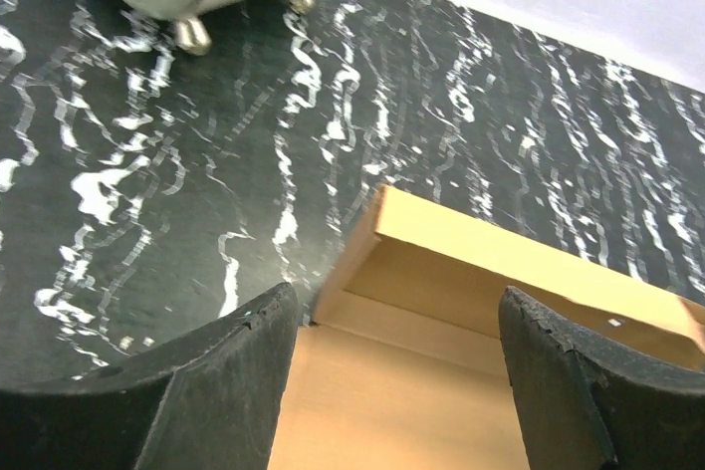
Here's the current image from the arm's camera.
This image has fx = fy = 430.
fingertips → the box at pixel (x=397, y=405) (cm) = 18.2
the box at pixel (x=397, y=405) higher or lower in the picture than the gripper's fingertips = lower
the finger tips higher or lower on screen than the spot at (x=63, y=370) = higher
